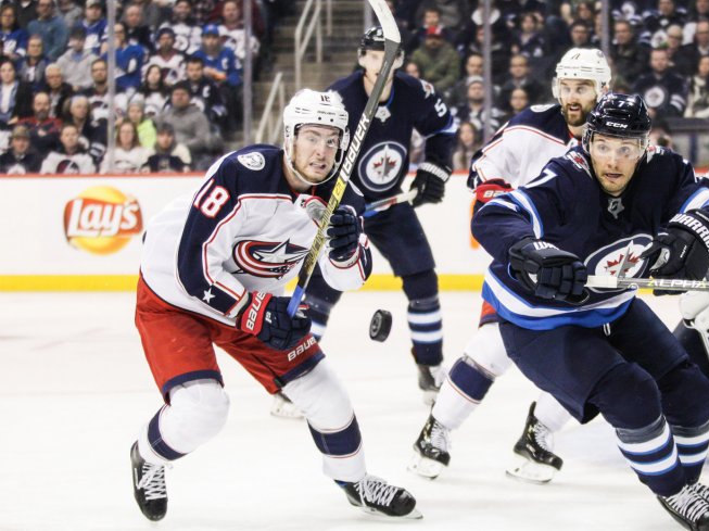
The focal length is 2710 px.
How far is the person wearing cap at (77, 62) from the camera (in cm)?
1522.7
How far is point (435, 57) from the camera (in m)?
15.09
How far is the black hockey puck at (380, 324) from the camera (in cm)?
667.6
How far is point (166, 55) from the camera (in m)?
15.26
